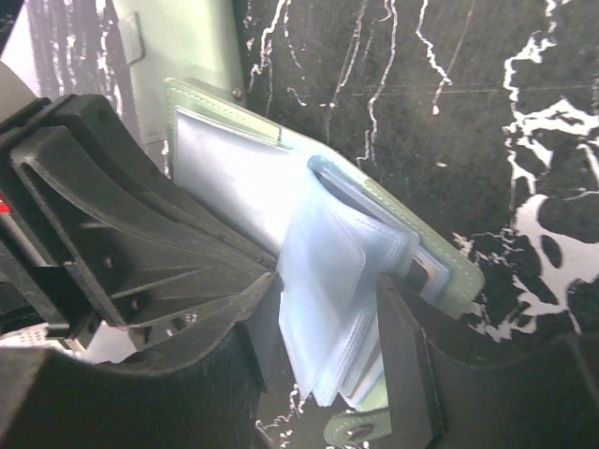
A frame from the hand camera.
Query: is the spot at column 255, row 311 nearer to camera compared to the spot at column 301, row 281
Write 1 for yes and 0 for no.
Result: 1
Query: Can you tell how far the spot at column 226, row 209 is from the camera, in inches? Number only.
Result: 8.2
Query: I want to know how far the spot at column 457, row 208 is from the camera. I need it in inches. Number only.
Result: 5.1
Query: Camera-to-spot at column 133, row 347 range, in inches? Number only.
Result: 20.0
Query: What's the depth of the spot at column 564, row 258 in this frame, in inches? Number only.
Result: 4.3
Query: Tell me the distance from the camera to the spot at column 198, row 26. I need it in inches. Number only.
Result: 7.4
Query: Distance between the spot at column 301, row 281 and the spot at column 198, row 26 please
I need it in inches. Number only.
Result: 4.9
